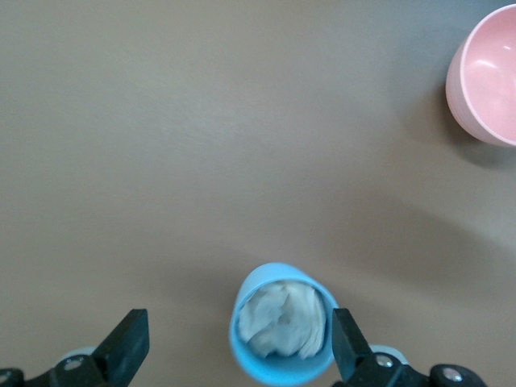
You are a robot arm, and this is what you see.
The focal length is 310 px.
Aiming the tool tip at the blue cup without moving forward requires 2.3 centimeters right and 7.5 centimeters down.
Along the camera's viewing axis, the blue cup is 23.6 centimeters out.
